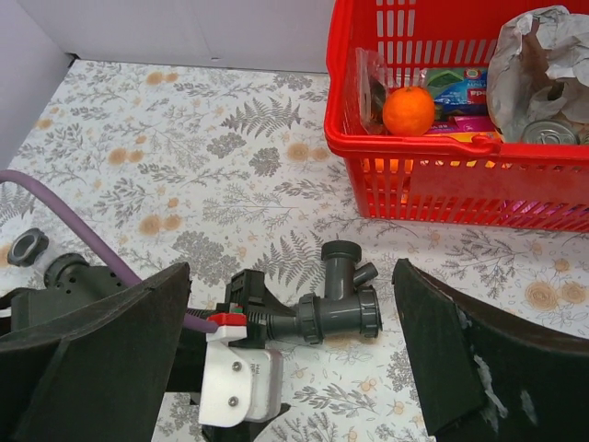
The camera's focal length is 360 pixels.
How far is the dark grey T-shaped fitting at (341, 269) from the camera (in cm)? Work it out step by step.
Real span ≈ 7.9 cm
Opposite edges: (341, 240), (341, 298)
Span in the image = 298 - 240 = 58 px
Distance from the camera = focal length × real span / span in the image = 360 × 7.9 / 58 = 49.0 cm
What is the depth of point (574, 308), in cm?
47.3
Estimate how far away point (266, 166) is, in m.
0.642
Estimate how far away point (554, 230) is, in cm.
51.7
